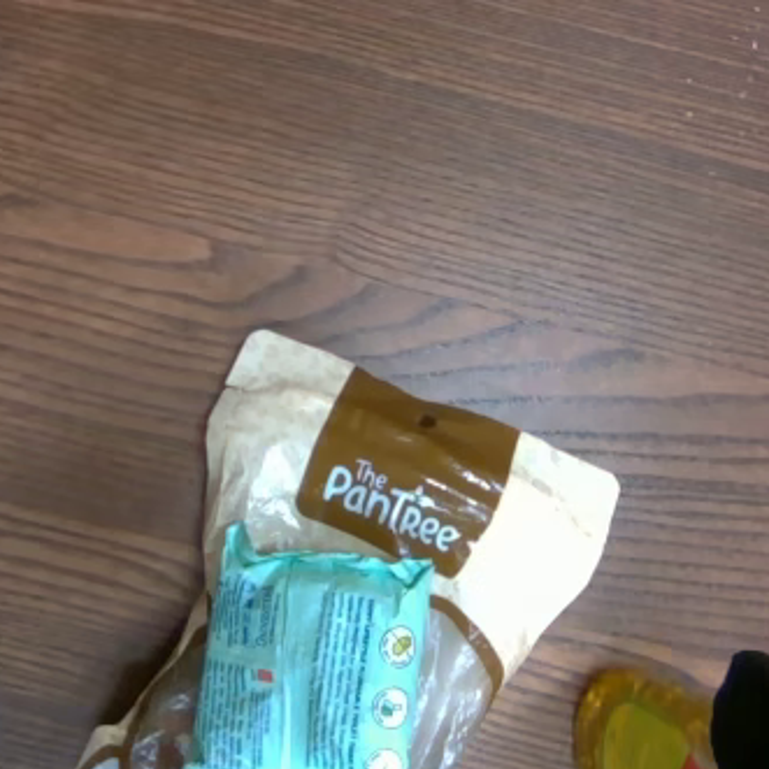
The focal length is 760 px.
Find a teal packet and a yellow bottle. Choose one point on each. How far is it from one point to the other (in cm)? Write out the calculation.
Teal packet: at (307, 707), depth ≈ 24.2 cm
Yellow bottle: at (644, 753), depth ≈ 25.3 cm
Offset in the image plane ≈ 11.5 cm
Depth offset = 25.3 − 24.2 = 1.1 cm
Total distance = √(offset in the image plane² + depth offset²) = √(11.5² + 1.1²) = 11.6 cm
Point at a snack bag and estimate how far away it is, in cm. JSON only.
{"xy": [354, 468], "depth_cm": 27.1}
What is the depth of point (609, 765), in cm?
27.2
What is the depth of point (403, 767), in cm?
23.9
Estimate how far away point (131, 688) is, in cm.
29.6
